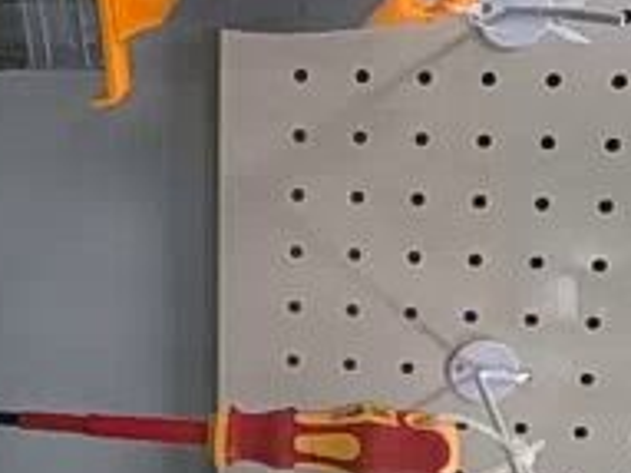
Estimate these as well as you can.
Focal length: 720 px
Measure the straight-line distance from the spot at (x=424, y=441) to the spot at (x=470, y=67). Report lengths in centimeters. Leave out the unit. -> 17
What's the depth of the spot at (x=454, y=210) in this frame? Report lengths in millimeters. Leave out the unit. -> 354
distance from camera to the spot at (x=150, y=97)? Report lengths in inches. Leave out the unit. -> 15
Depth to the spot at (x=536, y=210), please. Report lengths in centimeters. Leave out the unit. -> 35
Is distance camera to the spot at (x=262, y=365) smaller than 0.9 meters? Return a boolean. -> true
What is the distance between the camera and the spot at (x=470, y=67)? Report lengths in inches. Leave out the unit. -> 13
